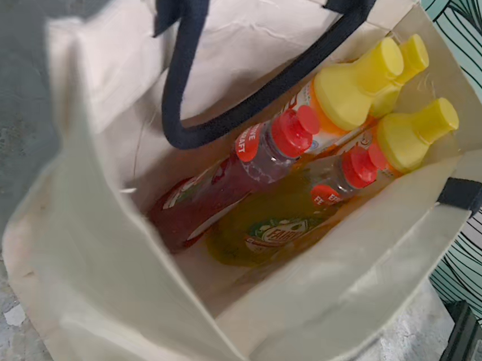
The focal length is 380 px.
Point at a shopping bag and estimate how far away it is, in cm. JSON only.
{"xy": [175, 29], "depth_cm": 18.6}
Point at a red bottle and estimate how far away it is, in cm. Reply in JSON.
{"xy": [269, 146], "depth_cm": 27.3}
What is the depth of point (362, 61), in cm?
29.4
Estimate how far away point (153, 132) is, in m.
0.271
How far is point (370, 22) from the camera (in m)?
0.300
